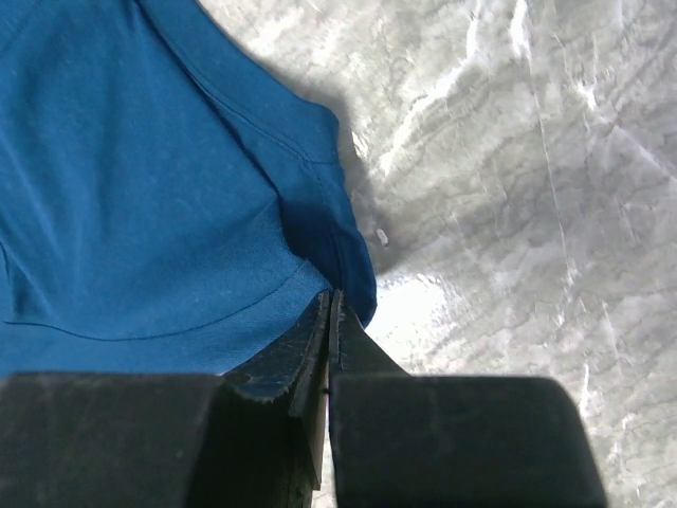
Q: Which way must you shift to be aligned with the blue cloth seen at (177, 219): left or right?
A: Left.
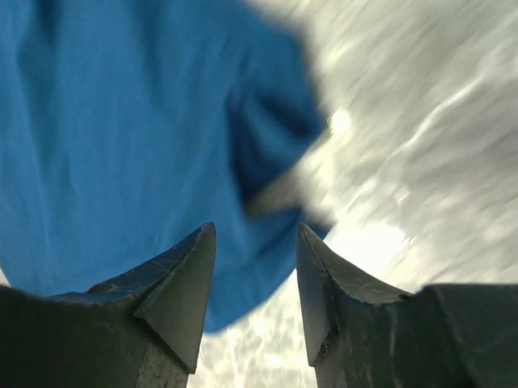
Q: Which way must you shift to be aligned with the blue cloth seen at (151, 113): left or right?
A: Left.
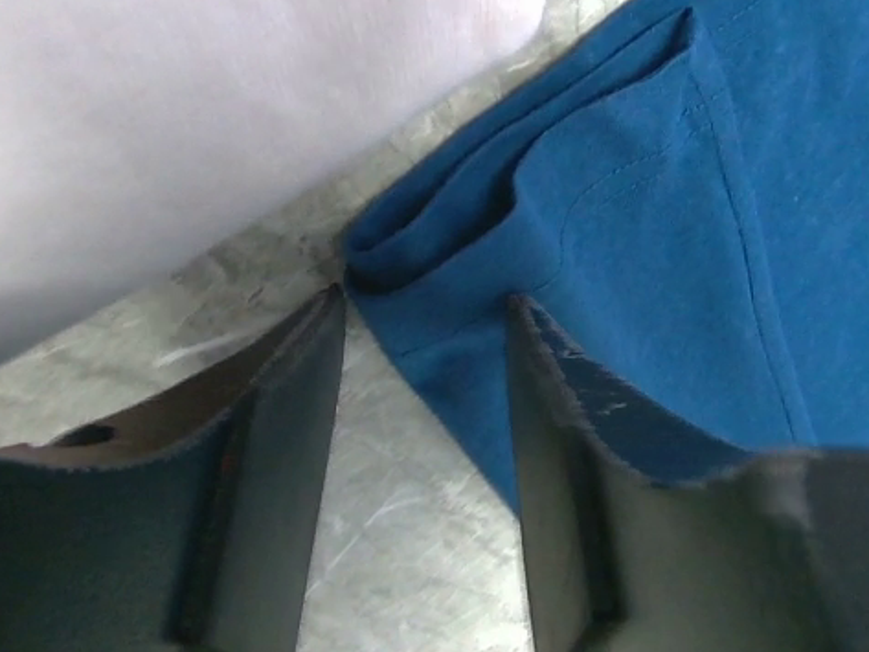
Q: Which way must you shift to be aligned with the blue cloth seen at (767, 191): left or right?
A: Right.
